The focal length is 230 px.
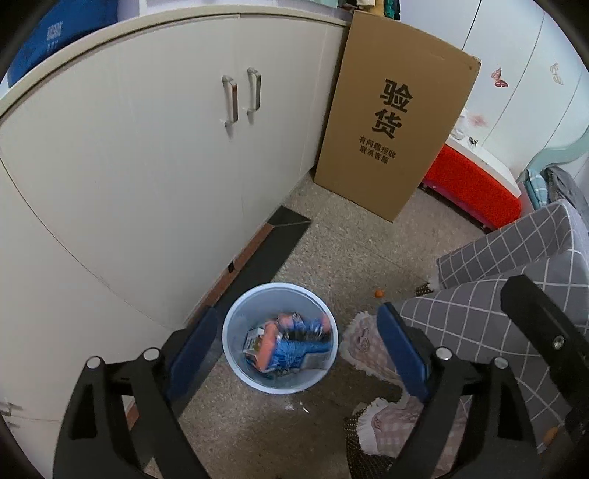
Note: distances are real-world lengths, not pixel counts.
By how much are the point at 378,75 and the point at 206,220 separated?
2.296 feet

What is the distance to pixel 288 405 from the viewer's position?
22.48 inches

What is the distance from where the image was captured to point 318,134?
85.8cm

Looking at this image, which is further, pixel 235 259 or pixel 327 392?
pixel 235 259

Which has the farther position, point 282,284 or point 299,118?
point 299,118

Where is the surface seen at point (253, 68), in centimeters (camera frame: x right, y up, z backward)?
(-8.1, 33.6, -32.6)

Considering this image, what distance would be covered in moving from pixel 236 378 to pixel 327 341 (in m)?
0.34

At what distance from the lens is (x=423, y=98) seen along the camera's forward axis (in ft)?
1.77

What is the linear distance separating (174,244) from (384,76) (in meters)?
0.78

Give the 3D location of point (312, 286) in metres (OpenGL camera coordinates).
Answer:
(0.057, -0.143, -0.798)

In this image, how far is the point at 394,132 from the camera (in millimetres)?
694

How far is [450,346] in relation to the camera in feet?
0.72

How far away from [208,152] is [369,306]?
0.71m

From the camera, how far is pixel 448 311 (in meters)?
0.24

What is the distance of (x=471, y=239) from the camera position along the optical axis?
1044mm

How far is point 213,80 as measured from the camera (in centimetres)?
27.3

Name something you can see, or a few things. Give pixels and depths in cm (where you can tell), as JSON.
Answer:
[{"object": "tall cardboard box", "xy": [394, 122], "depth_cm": 66.4}, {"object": "pale blue trash bin", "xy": [236, 365], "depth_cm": 40.3}, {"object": "grey checked bed cover", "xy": [515, 270]}, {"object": "red storage box", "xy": [475, 188], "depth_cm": 93.3}, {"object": "pink fringed mat", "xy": [368, 343], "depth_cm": 43.0}]

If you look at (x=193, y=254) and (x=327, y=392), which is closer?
(x=193, y=254)
